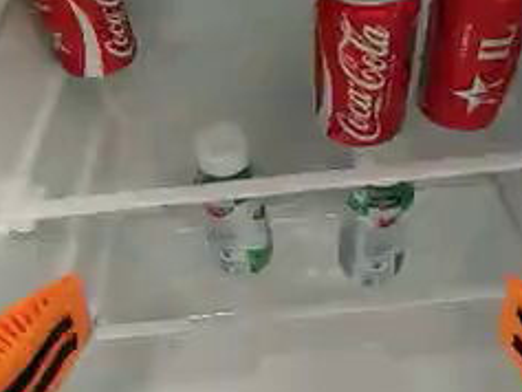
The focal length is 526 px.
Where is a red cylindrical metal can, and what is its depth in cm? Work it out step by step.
Location: (366, 53)
Edges: (313, 43), (416, 56)
Apparent span = sqrt((416 - 313)^2 + (56 - 43)^2) = 104 px
Real span ≈ 5.8 cm
Distance = focal length * real span / apparent span = 526 * 5.8 / 104 = 29.3 cm
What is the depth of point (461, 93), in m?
0.32
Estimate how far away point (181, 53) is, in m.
0.53
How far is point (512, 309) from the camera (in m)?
0.18
